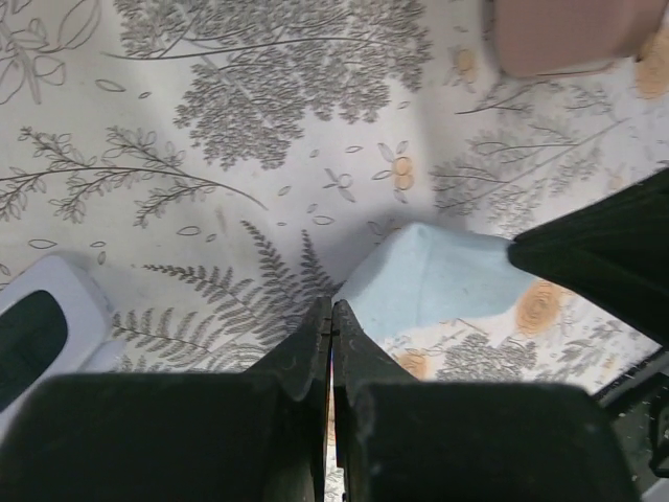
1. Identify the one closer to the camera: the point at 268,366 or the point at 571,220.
point at 268,366
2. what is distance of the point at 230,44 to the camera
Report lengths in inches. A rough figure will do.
6
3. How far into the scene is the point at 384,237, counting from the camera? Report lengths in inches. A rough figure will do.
8
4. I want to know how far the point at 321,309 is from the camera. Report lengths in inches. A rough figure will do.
5
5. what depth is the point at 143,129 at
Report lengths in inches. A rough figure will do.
6
